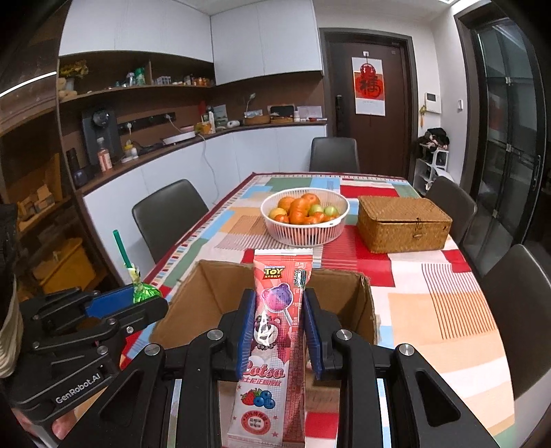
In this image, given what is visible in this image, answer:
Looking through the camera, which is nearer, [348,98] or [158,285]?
[158,285]

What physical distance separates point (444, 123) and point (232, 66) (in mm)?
2156

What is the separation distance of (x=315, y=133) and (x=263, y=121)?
535mm

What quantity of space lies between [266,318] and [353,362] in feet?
0.189

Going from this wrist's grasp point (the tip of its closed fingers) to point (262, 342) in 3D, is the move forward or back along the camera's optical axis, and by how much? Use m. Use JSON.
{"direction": "back", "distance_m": 0.027}

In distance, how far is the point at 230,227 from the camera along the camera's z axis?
0.684 meters

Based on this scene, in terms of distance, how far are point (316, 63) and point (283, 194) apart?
1510 millimetres

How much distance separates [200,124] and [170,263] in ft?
5.127

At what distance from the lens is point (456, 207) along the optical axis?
1.853 ft

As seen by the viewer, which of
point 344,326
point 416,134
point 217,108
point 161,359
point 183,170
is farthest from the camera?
point 217,108

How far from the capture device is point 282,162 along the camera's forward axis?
76.30 inches

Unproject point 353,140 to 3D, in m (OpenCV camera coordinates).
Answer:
(0.602, -0.776, 1.507)

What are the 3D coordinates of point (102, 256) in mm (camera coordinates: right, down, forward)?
(-917, 97, 816)

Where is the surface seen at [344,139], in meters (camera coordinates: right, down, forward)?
(0.532, -0.790, 1.525)

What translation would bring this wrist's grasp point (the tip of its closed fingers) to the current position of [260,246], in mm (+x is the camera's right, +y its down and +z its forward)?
(-50, -12, 447)

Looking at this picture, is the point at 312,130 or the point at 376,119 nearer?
the point at 312,130

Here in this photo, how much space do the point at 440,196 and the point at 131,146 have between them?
180.1cm

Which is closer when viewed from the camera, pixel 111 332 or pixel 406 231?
pixel 111 332

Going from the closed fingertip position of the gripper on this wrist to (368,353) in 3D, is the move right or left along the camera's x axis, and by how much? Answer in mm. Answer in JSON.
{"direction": "right", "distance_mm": 32}

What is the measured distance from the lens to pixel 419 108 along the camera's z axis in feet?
4.963

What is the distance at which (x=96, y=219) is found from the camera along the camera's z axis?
27.76 inches

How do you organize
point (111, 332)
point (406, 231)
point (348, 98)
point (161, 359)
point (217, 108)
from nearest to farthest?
point (161, 359) → point (111, 332) → point (406, 231) → point (348, 98) → point (217, 108)

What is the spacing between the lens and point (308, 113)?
6.021 ft

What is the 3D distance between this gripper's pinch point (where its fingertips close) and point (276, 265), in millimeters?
20

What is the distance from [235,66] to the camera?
1478 millimetres

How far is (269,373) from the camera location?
91 mm

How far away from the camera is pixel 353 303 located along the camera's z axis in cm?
27.3
